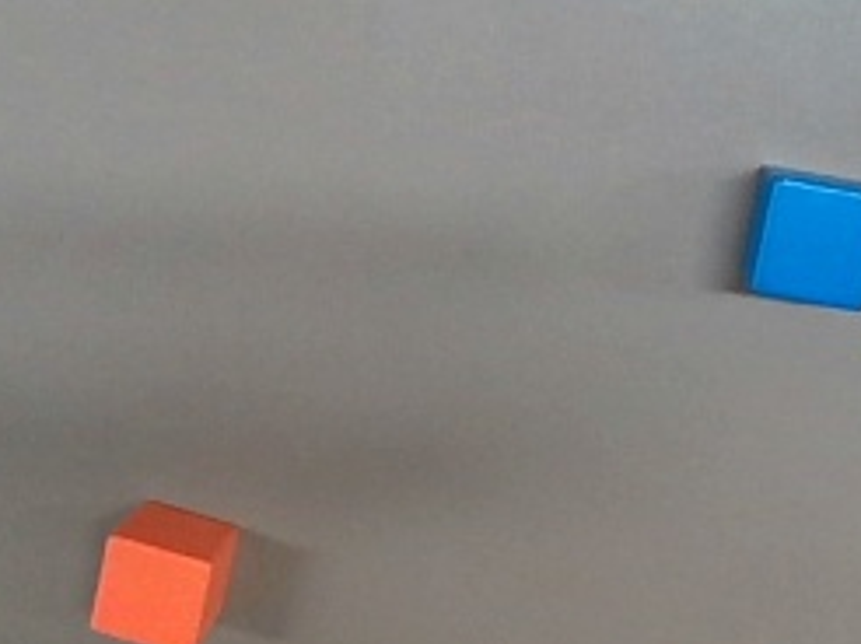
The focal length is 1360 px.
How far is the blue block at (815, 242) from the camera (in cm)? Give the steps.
True size ≈ 5.2 cm
Endpoints: (805, 304), (827, 179)
Size in the image = √((827 - 805)² + (304 - 179)²) = 127 px
Depth = focal length × true size / size in the image = 1360 × 5.2 / 127 = 55.7 cm
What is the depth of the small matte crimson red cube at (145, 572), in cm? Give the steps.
True size ≈ 5.9 cm
Endpoints: (102, 559), (226, 596)
Size in the image = √((226 - 102)² + (596 - 559)²) = 129 px
Depth = focal length × true size / size in the image = 1360 × 5.9 / 129 = 62.2 cm
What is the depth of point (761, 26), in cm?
58.5
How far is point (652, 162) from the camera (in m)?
0.603
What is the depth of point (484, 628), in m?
0.663
